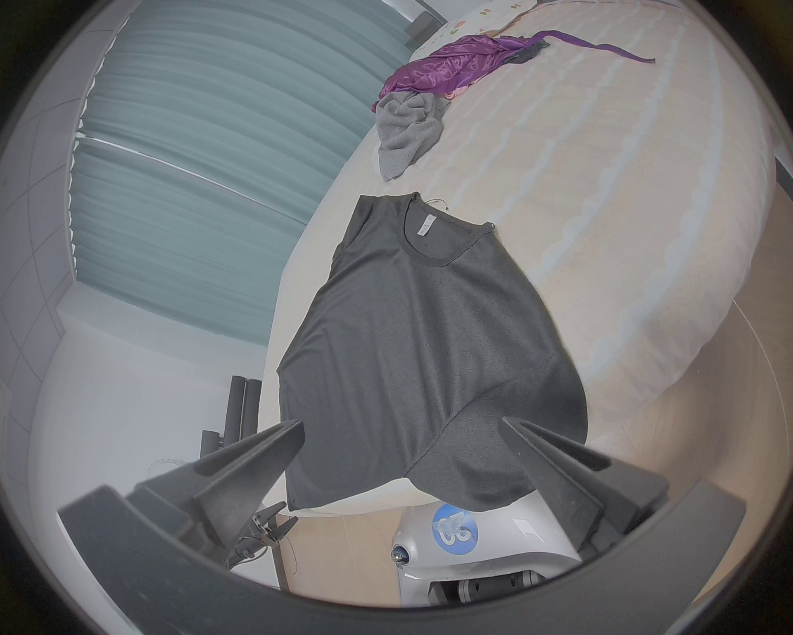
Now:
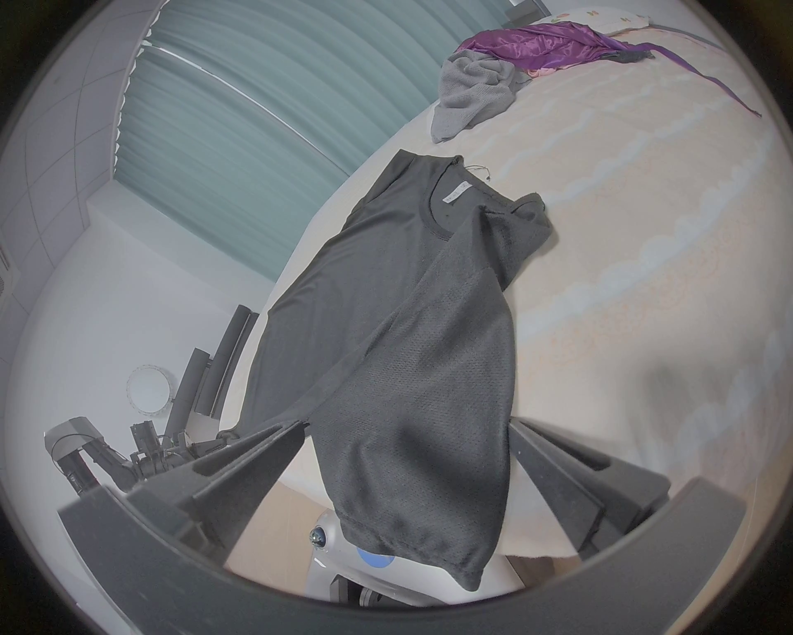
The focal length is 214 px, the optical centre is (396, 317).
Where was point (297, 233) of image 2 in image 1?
[270, 291]
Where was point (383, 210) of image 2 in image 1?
[364, 251]
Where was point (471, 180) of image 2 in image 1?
[434, 212]
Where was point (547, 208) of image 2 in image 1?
[496, 226]
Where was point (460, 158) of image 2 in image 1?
[417, 194]
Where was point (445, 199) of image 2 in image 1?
[419, 232]
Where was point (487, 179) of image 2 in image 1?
[446, 209]
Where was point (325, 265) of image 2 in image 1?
[326, 311]
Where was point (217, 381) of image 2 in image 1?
hidden
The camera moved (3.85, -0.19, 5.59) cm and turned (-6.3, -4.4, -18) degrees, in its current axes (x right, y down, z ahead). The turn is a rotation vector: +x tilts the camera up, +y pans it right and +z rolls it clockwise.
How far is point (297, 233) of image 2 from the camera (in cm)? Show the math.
In image 1: (270, 291)
Lens distortion: too large to triangulate
Estimated depth: about 190.5 cm
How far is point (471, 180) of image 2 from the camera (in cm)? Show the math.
In image 1: (434, 212)
Lens distortion: too large to triangulate
Estimated depth: about 19.1 cm
